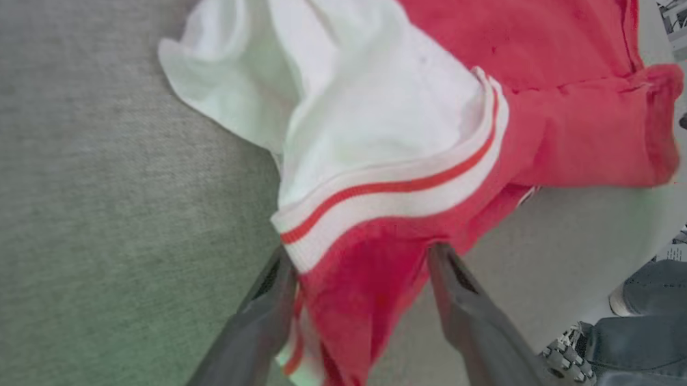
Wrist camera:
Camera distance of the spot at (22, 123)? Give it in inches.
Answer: Roughly 4.6 inches from the viewpoint.
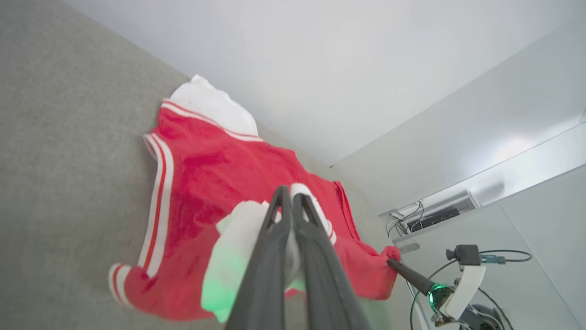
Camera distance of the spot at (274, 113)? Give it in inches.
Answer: Roughly 24.1 inches from the viewpoint.
